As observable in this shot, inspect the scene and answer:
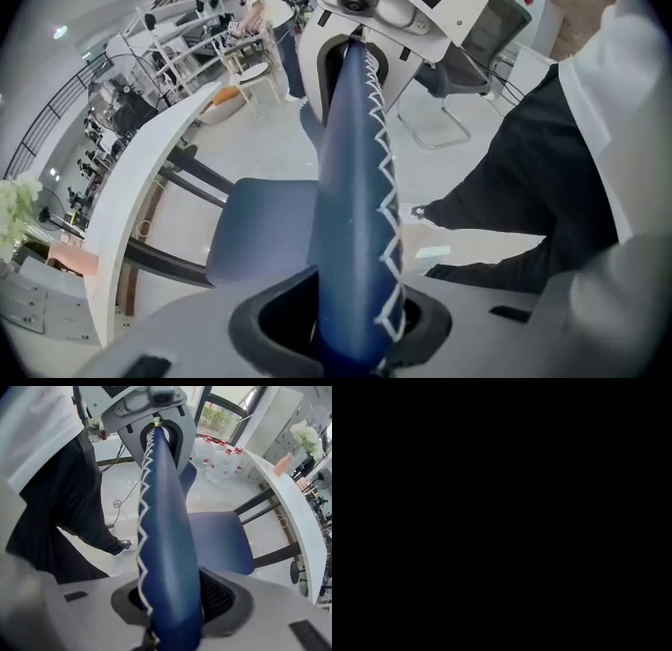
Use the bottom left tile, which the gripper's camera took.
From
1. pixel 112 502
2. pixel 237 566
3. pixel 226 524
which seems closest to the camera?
pixel 237 566

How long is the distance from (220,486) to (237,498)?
1.098 ft

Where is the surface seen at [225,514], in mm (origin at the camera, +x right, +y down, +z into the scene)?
(362, -24, 515)

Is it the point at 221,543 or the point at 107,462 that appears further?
the point at 107,462

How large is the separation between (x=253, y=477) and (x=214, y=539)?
186.0cm

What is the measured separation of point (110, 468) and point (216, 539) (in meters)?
1.644

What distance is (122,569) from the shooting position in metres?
0.768

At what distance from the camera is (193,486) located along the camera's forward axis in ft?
4.016

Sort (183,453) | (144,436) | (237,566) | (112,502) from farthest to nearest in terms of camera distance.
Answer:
(112,502) → (237,566) → (183,453) → (144,436)

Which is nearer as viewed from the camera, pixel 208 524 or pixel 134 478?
pixel 208 524

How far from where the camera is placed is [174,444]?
122 millimetres

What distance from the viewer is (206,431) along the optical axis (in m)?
1.264

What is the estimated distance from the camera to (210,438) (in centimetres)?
97.5

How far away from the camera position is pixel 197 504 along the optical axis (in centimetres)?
109.3

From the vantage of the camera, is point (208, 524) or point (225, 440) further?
point (225, 440)

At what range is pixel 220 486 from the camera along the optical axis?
1281 mm

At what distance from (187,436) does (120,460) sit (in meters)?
1.656

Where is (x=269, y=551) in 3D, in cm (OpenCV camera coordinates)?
(141.7, 47.8, 83.0)

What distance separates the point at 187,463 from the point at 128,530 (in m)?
0.902

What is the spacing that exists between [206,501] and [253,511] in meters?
0.865

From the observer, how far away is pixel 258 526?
998mm

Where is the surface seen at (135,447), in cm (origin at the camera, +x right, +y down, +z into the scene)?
(-4.5, -9.7, 11.5)

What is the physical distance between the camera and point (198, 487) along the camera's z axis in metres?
1.227
